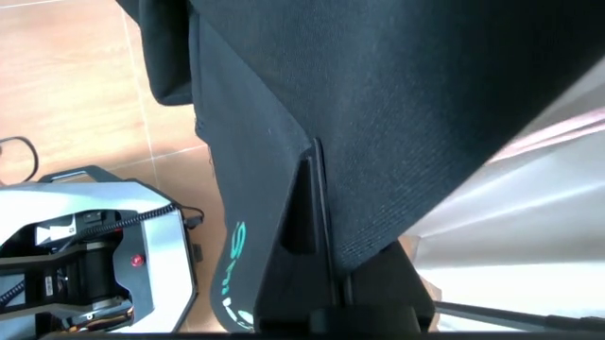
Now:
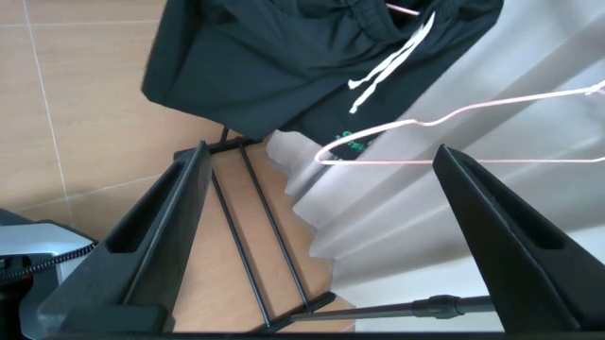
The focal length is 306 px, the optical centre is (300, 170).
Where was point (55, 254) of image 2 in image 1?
[139, 211]
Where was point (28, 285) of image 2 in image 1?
[120, 238]
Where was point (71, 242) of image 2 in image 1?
[153, 201]
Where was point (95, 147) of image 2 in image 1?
[175, 110]
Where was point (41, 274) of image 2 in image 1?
[128, 228]
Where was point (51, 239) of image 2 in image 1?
[136, 197]
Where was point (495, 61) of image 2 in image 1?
out of view
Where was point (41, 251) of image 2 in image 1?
[127, 208]
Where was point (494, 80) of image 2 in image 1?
out of view
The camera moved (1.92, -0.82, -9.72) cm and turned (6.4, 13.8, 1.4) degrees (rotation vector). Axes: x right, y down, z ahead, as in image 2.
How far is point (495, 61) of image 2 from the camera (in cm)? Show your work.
Same point in image 1: out of view, so can't triangulate
Depth by eye ≈ 48.4 cm
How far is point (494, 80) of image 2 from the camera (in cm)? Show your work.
Same point in image 1: out of view, so can't triangulate
Depth by eye ≈ 49.4 cm
